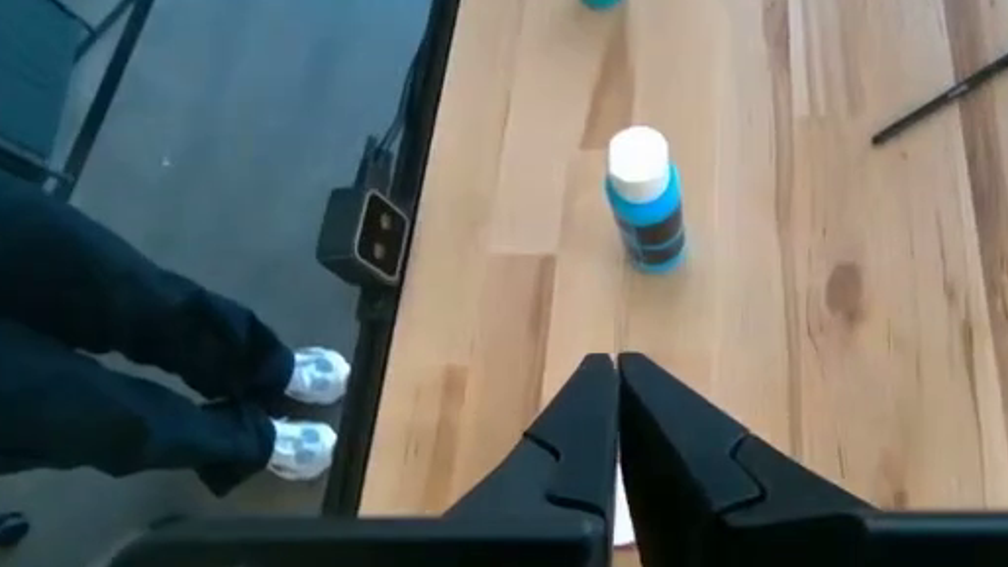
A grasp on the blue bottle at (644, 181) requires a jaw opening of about 1.3 in.
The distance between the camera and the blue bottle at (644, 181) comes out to 10.5 in.
